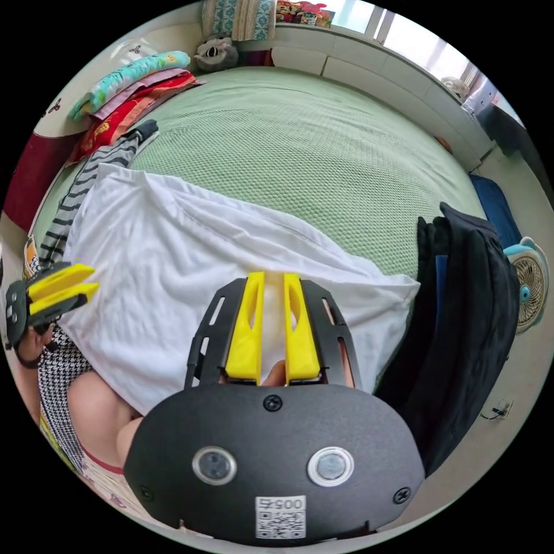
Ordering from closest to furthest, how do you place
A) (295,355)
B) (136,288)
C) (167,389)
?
1. (295,355)
2. (167,389)
3. (136,288)

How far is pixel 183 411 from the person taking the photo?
0.039m

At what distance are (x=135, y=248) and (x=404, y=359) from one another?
0.360 metres

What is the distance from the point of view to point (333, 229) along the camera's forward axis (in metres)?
0.183

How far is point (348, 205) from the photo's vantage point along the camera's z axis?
194 mm

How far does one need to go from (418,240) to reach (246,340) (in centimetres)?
28.1

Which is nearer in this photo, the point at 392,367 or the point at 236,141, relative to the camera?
the point at 392,367

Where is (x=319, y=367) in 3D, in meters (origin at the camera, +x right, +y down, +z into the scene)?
(0.018, 0.036, 0.062)

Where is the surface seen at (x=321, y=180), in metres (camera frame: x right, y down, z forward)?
(0.062, -0.143, 0.199)

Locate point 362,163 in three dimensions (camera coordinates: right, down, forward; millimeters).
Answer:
(147, -207, 218)

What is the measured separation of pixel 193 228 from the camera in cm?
17.2

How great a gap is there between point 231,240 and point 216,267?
0.034m

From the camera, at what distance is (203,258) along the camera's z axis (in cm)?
16.8

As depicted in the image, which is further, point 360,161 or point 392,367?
point 360,161

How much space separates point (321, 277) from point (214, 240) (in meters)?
0.124

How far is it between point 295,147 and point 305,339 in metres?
0.282

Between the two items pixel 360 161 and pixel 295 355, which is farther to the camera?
pixel 360 161

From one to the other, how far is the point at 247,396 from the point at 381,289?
0.553ft

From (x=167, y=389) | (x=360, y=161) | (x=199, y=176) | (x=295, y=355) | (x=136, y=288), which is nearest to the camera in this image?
(x=295, y=355)

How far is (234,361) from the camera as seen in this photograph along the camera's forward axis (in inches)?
2.50

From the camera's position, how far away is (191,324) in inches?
6.05

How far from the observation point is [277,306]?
160 mm

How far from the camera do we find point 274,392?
0.157 ft
